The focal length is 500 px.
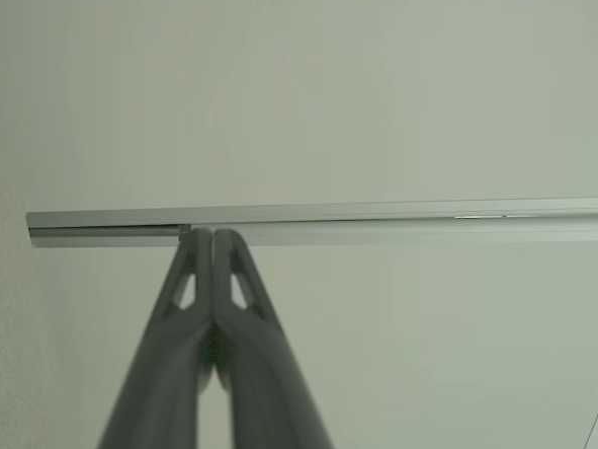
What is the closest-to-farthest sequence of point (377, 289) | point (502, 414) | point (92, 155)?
point (92, 155) < point (377, 289) < point (502, 414)

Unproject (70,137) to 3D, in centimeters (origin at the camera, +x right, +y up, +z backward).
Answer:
(-32.1, 12.3, -65.6)

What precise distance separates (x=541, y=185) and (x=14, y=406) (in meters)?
0.747

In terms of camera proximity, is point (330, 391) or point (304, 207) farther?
point (330, 391)

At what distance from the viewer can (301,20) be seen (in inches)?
25.09

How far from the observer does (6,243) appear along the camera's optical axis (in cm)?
34.6

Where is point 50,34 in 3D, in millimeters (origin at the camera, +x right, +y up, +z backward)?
(-321, 246, -594)

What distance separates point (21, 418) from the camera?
1.167ft

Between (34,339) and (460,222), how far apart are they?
2.020 feet

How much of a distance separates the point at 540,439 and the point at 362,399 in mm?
371

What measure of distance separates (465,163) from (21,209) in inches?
23.74

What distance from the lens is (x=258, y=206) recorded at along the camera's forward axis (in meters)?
0.743

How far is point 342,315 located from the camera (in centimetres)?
84.9

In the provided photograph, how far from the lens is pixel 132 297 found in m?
0.785

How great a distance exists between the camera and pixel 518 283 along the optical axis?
2.823ft

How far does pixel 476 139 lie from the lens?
74.3 cm

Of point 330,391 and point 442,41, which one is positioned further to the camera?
point 330,391
